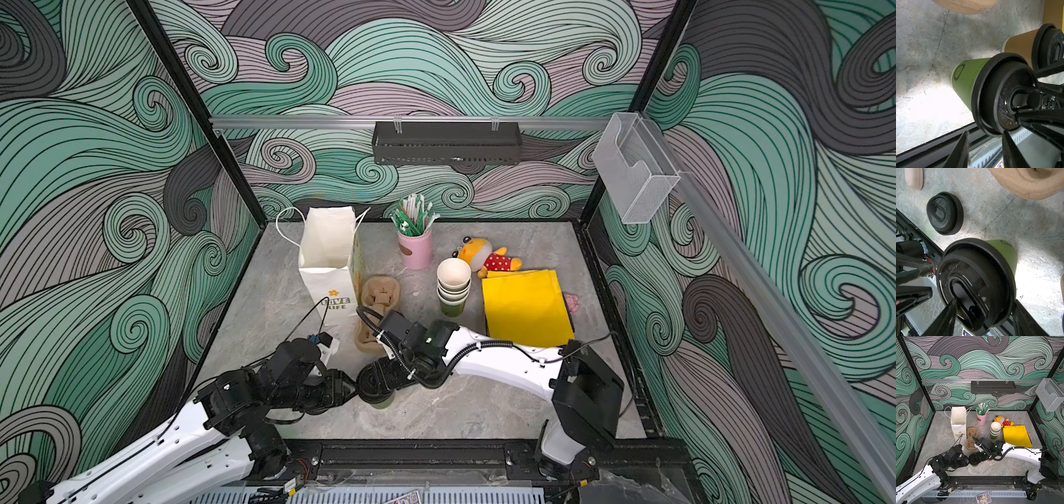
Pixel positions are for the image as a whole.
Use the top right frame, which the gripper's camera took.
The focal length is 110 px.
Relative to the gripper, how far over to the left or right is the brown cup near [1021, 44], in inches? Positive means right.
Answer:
2.7
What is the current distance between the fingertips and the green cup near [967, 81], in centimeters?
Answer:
5.4
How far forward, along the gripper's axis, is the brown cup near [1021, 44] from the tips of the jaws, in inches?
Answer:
5.6
